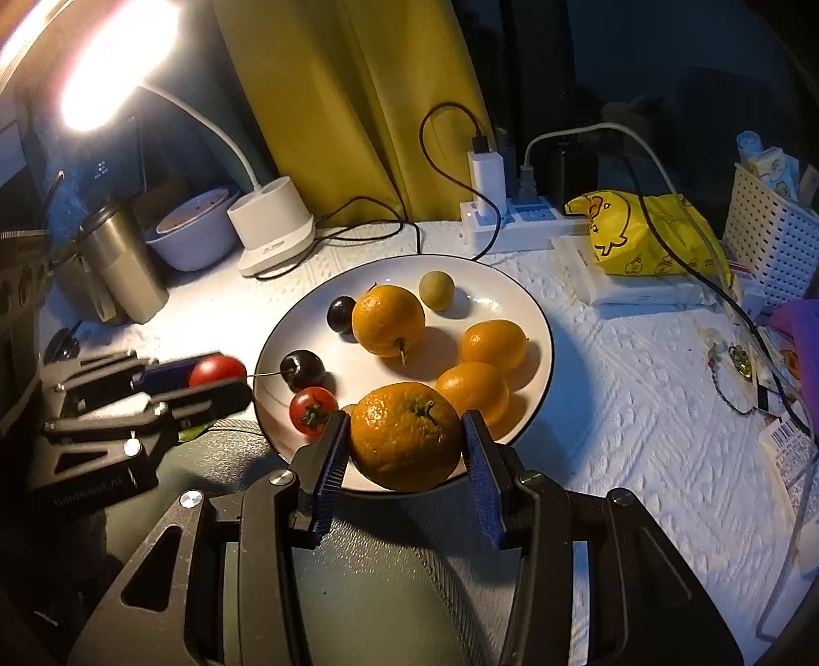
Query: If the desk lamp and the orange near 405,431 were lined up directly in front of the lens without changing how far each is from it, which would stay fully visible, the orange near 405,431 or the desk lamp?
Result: The orange.
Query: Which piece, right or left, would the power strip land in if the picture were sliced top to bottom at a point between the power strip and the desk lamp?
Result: Right.
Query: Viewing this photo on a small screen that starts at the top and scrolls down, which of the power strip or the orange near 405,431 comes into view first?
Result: The power strip.
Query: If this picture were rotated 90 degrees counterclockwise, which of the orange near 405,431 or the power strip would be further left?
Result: The power strip.
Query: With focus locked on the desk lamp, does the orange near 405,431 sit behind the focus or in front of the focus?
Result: In front of the focus.
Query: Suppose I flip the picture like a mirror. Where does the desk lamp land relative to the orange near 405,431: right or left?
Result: Right.
